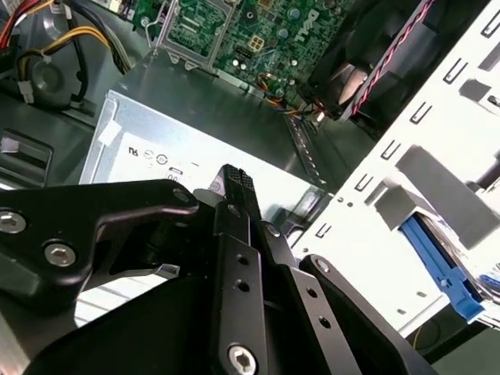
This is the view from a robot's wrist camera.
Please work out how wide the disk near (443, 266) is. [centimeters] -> 2.2 centimeters
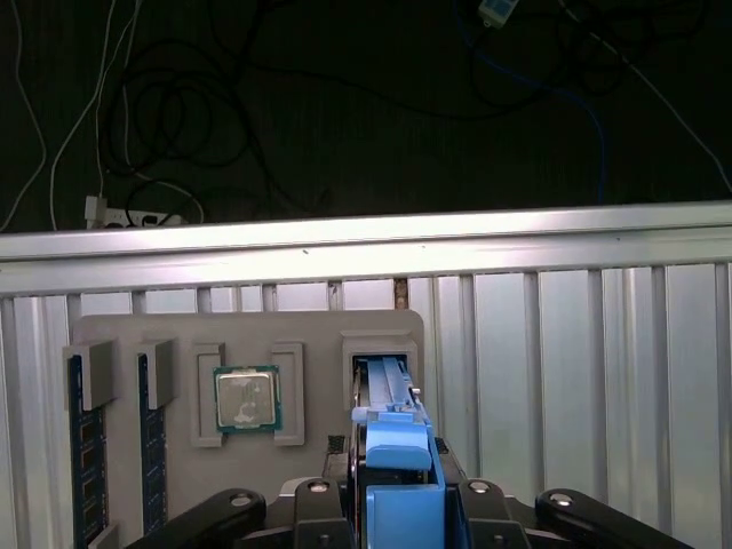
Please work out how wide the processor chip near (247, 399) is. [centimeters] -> 3.7 centimeters
